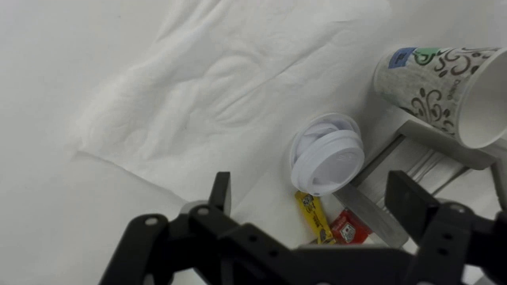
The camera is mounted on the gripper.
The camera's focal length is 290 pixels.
The physical width of the white plastic lid comes out to 8 centimetres.
Between the patterned paper cup and the white plastic lid, the more distant from the lens is the white plastic lid.
From the patterned paper cup at [444, 83] to the yellow packet at [309, 202] it is 19 centimetres.
